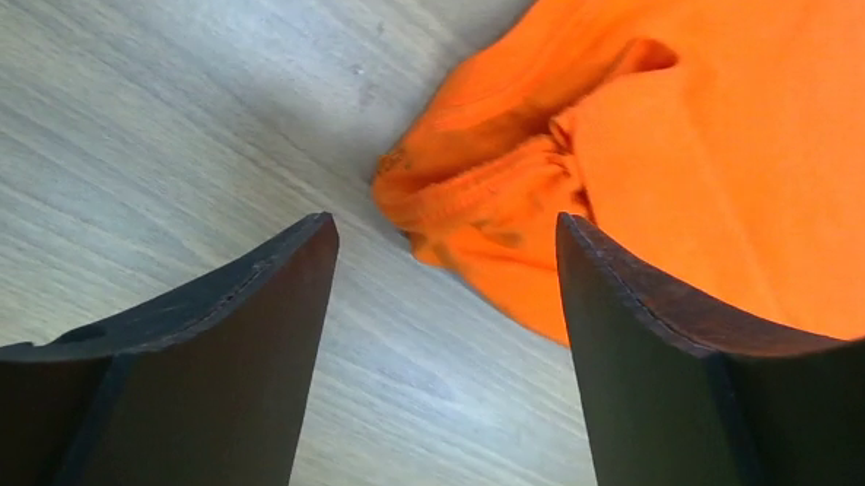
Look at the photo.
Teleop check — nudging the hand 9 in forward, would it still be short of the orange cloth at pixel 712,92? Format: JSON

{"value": false}

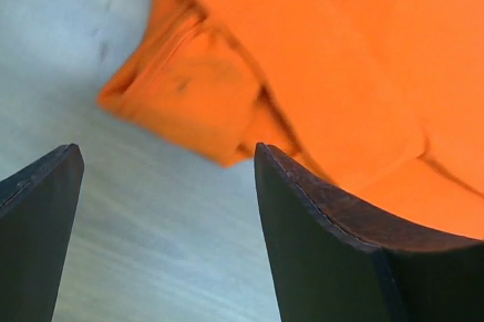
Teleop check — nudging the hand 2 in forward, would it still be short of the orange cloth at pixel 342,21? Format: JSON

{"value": true}

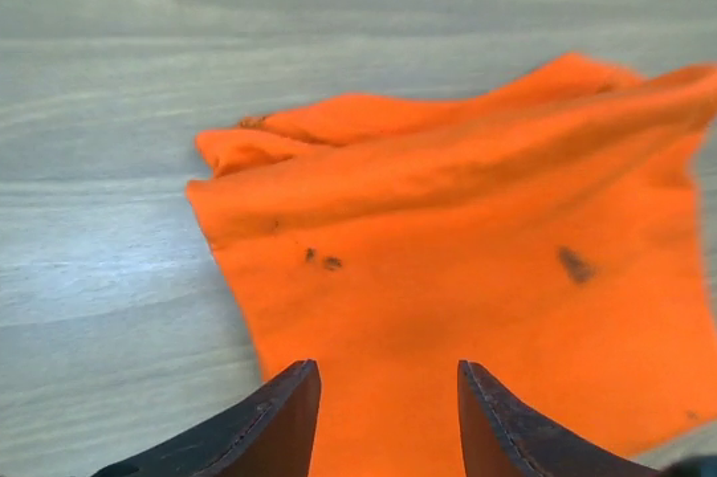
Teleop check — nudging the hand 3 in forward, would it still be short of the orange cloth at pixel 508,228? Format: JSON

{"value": true}

